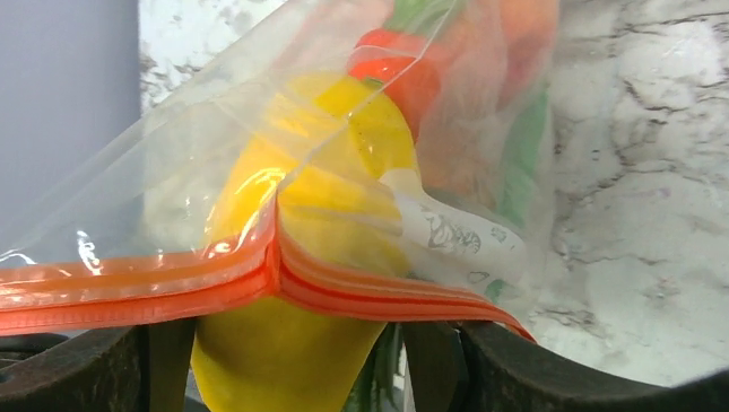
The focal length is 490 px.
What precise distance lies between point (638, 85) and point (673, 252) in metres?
0.087

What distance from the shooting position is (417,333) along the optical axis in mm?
125

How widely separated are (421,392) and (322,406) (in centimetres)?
3.3

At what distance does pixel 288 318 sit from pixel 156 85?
51.1cm

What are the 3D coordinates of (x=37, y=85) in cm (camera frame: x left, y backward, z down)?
(36.9, -52.6, -13.7)

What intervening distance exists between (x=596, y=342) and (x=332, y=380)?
20.9 cm

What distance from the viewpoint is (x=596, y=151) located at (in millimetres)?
276

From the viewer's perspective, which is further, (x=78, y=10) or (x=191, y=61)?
(x=78, y=10)

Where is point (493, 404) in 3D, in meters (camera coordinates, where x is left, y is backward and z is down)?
(-0.020, -0.076, 0.031)

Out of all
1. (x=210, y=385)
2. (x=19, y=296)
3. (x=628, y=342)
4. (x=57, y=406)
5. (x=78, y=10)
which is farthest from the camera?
(x=78, y=10)

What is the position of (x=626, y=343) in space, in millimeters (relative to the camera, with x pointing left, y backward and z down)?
(-144, -279, 77)

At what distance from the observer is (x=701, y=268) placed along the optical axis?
0.829 feet

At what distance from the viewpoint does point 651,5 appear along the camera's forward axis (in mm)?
251

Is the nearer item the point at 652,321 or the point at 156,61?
the point at 652,321

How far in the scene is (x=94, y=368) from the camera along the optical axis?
0.245ft

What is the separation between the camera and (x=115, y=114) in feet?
1.974

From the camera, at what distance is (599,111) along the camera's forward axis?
0.892 feet

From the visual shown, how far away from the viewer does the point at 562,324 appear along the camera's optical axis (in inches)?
11.77

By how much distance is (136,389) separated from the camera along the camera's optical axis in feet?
0.294

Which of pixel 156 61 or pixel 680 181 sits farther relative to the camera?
pixel 156 61

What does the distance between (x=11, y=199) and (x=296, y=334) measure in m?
0.562

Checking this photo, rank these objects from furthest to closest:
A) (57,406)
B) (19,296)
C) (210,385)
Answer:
(210,385), (19,296), (57,406)
